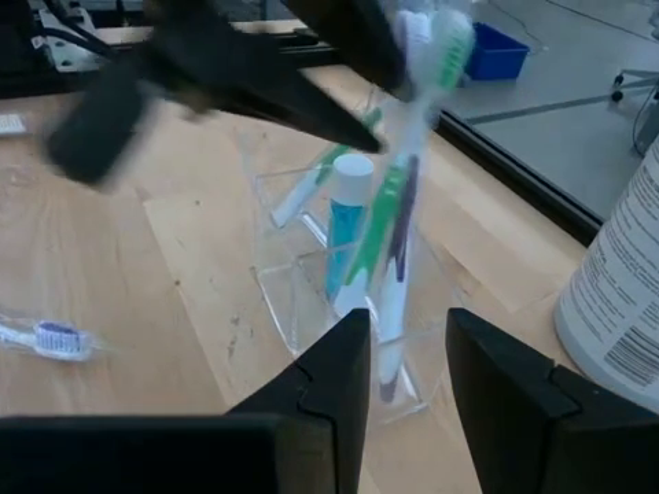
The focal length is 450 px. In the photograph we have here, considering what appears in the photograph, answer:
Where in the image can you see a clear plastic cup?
[315,295]

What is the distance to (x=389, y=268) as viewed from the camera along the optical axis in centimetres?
20.4

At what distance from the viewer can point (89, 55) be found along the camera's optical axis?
47.3cm

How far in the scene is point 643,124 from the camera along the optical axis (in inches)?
91.84

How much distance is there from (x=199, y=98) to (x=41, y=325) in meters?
0.166

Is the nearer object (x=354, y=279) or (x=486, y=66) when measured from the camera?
(x=354, y=279)

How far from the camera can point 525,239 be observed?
0.349m

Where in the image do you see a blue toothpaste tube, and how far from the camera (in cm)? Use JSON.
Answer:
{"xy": [346, 227], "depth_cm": 24.5}

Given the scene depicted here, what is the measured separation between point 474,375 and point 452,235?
0.275 m

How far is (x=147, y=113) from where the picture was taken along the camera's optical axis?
12.9 cm

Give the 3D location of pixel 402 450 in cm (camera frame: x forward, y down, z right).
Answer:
(21.8, 10.2, 3.7)

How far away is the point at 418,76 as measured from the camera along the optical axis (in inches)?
7.16

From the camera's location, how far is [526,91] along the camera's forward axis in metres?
2.751

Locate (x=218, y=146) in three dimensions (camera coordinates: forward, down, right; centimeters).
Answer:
(41.6, -9.3, -10.0)

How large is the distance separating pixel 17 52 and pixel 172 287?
319mm

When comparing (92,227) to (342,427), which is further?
(92,227)

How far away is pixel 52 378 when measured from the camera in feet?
0.776

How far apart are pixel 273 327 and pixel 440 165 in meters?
0.246

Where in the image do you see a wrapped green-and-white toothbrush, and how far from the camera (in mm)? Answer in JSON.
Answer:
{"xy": [397, 207], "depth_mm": 192}

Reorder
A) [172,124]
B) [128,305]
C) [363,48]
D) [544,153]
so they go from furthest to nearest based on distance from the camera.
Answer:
[544,153] → [172,124] → [128,305] → [363,48]
